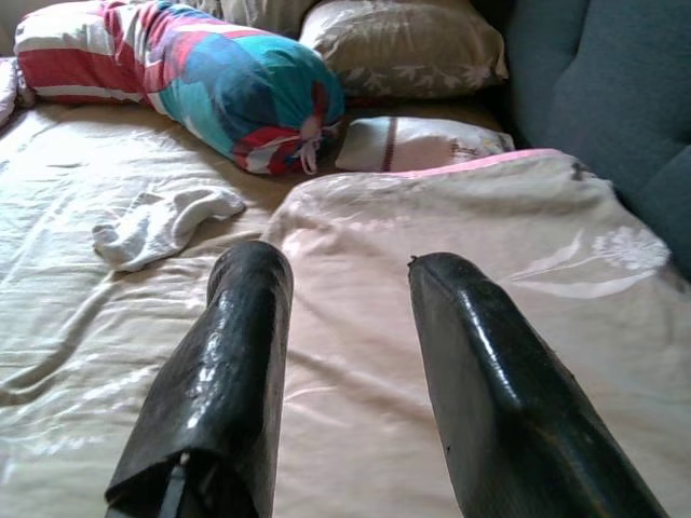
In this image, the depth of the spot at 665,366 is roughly 9.8 inches.
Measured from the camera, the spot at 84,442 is 13.6 inches away.
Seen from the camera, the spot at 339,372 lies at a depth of 10.5 inches.
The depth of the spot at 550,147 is 21.9 inches.
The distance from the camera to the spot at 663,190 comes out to 14.3 inches.
